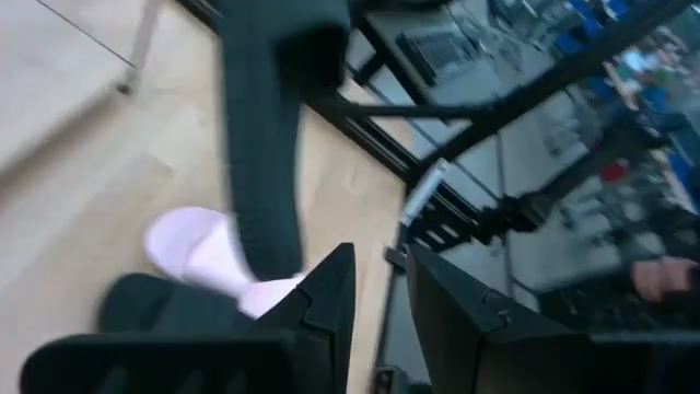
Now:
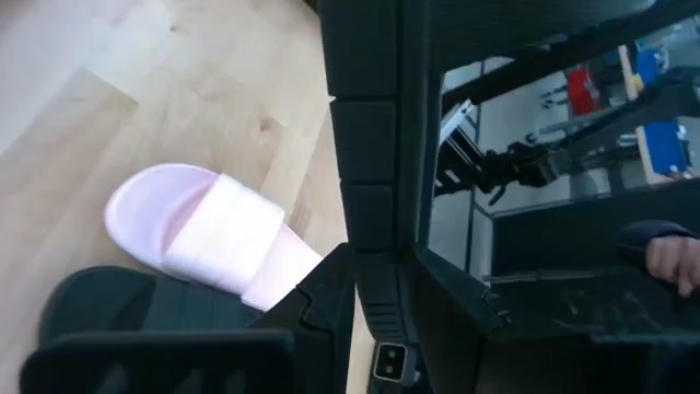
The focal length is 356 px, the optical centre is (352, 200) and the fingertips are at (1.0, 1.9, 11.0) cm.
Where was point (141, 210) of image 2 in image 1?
[170, 237]
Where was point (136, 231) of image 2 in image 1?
[166, 250]
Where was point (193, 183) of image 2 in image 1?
[209, 220]
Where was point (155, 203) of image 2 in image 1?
[181, 232]
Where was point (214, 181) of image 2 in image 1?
[224, 218]
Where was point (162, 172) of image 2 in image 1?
[187, 212]
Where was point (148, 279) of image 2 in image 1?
[168, 286]
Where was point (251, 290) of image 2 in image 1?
[246, 298]
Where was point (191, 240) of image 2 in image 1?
[206, 258]
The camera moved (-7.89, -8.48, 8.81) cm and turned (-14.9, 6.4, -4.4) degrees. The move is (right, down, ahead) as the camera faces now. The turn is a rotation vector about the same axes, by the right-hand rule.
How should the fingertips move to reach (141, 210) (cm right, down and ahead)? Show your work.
Match in image 1: (170, 237)
Lens distortion: small
With the camera's turn undone = (170, 237) rotated by (14.9, -6.4, 4.4) degrees = (115, 126)
Parallax in y = 126 - 210 = -84 px
Pixels from centre = 126 - 200 = -74 px
Depth = (focal length · move down - pixels from centre · move ahead) / parallax = (356 · (-8.48) - (-74) · 8.81) / (-84) = (-3018.88 - (-651.94)) / (-84) = -2366.94 / (-84) = 28.2 cm
Right of the camera ≈ -16.9 cm
Down from the camera ≈ 0.8 cm
Offset = (right, down, depth) - fingertips = (-16.9, 0.8, 28.2) - (1.0, 1.9, 11.0) = (-17.9, -1.1, 17.2) cm
Between the fingers? no
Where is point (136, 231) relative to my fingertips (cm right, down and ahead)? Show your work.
Match in image 1: (166, 250)
Lens distortion: small
With the camera's turn undone = (166, 250) rotated by (14.9, -6.4, 4.4) degrees = (111, 140)
Parallax in y = 140 - 231 = -91 px
Pixels from centre = 140 - 200 = -60 px
Depth = (focal length · move down - pixels from centre · move ahead) / parallax = (356 · (-8.48) - (-60) · 8.81) / (-91) = (-3018.88 - (-528.6)) / (-91) = -2490.28 / (-91) = 27.4 cm
Right of the camera ≈ -16.9 cm
Down from the camera ≈ 2.4 cm
Offset = (right, down, depth) - fingertips = (-16.9, 2.4, 27.4) - (1.0, 1.9, 11.0) = (-17.9, 0.5, 16.4) cm
Between the fingers? no
